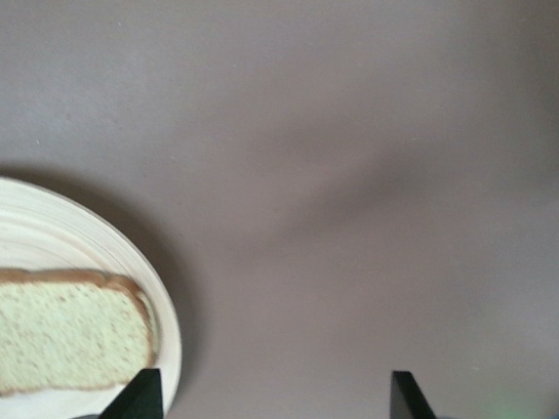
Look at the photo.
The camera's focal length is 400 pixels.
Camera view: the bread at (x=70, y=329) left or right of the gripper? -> left
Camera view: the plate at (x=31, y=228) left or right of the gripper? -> left
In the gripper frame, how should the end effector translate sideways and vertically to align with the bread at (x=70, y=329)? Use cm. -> 18.3 left, then 3.6 down
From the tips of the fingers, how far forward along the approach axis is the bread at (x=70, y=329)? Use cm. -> 16.1
